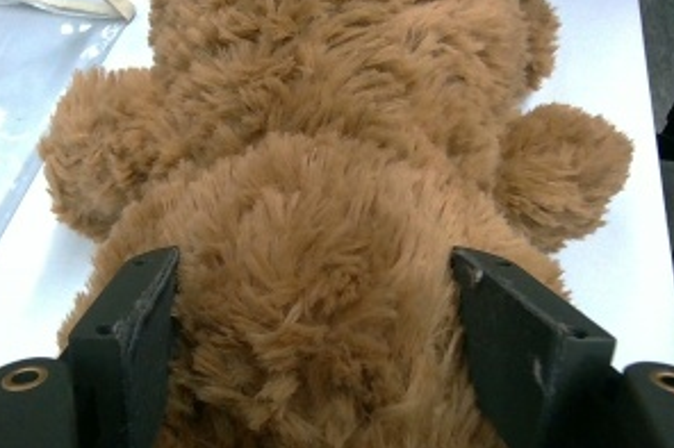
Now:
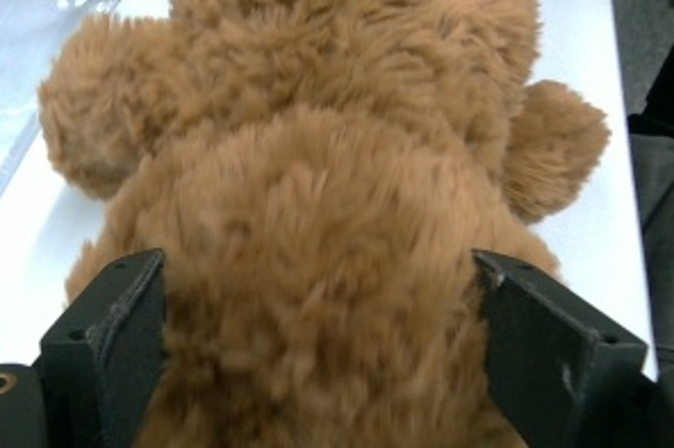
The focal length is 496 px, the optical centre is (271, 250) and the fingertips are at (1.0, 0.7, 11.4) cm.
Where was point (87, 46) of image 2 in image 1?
[77, 101]
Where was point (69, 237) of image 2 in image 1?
[65, 283]
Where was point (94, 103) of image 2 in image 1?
[85, 154]
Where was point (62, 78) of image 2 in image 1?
[57, 133]
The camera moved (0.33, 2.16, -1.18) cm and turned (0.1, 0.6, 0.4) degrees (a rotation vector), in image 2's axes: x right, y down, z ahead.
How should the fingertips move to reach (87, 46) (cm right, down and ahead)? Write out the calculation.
Same point in image 1: (77, 101)
Lens distortion: small
With the camera's turn undone = (77, 101) rotated by (-0.1, -0.6, -0.4) degrees = (70, 103)
Disparity in y = 103 - 46 = 57 px
Pixels from centre = 103 - 250 = -147 px
Depth = (focal length * move down - pixels from centre * move ahead) / disparity = (496 * 2.16 - (-147) * (-1.18)) / 57 = (1071.36 - 173.46) / 57 = 897.9 / 57 = 15.8 cm
Right of the camera = (x - centre x) * depth / focal length = (87 - 271) * 15.8 / 496 = -5.9 cm
Down from the camera = (y - centre y) * depth / focal length = (46 - 250) * 15.8 / 496 = -6.5 cm
From the fingertips = (right, down, depth) - fingertips = (-5.9, -6.5, 15.8) - (1.0, 0.7, 11.4) = (-6.9, -7.2, 4.4) cm
Would the fingertips close on that exact spot? no
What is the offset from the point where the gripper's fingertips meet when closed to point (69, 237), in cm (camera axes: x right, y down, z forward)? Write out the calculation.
Same point in image 1: (65, 283)
Lens distortion: small
With the camera's turn undone = (65, 283) rotated by (-0.1, -0.6, -0.4) degrees = (59, 285)
Disparity in y = 285 - 237 = 48 px
Pixels from centre = 285 - 250 = 35 px
Depth = (focal length * move down - pixels from centre * move ahead) / disparity = (496 * 2.16 - 35 * (-1.18)) / 48 = (1071.36 - (-41.3)) / 48 = 1112.66 / 48 = 23.2 cm
Right of the camera = (x - centre x) * depth / focal length = (69 - 271) * 23.2 / 496 = -9.4 cm
Down from the camera = (y - centre y) * depth / focal length = (237 - 250) * 23.2 / 496 = -0.6 cm
From the fingertips = (right, down, depth) - fingertips = (-9.4, -0.6, 23.2) - (1.0, 0.7, 11.4) = (-10.4, -1.3, 11.8) cm
Would the fingertips close on that exact spot? no
